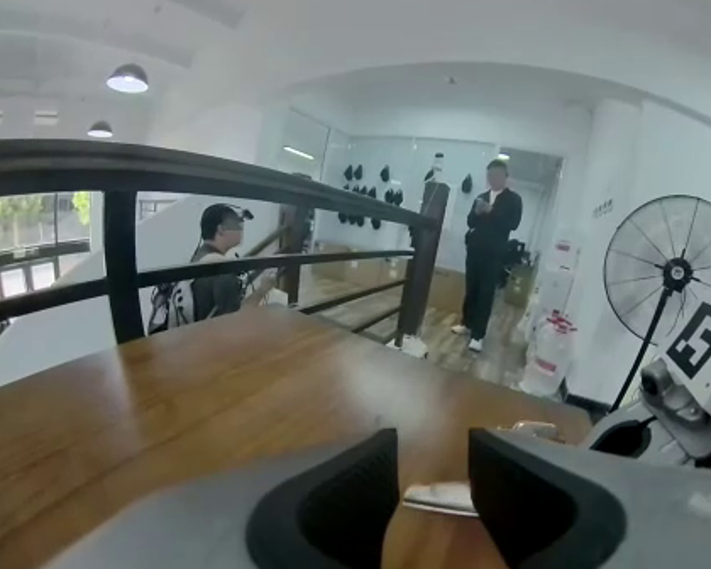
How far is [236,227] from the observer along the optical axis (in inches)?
57.59

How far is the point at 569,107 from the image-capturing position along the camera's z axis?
2.121 meters

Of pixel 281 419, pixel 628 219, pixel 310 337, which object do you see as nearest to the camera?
pixel 281 419

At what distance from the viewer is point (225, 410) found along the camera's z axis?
24.0 centimetres

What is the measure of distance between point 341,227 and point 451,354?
9.326ft

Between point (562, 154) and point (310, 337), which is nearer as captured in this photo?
point (310, 337)

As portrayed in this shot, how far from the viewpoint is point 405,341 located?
175.2cm

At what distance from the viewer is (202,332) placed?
1.293ft

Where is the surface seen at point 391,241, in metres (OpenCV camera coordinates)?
(0.504, -0.624, 3.648)

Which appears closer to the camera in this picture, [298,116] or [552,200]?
[552,200]

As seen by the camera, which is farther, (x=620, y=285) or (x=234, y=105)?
(x=234, y=105)

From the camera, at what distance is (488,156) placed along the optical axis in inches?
113.50

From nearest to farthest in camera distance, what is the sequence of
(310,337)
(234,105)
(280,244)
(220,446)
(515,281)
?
1. (220,446)
2. (310,337)
3. (280,244)
4. (234,105)
5. (515,281)

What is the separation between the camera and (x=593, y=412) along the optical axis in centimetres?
103.7

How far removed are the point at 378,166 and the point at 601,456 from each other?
13.706 feet

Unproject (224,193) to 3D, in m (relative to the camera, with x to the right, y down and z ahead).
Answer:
(-0.297, -0.200, 0.566)

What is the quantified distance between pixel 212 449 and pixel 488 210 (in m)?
2.379

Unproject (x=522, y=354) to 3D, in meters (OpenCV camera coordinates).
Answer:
(1.511, 0.651, 1.953)

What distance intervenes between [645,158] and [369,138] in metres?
3.671

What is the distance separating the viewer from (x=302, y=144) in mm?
3554

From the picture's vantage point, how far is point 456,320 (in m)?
2.671

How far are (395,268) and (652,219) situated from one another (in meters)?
2.755

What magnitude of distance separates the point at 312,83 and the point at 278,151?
3.834 feet
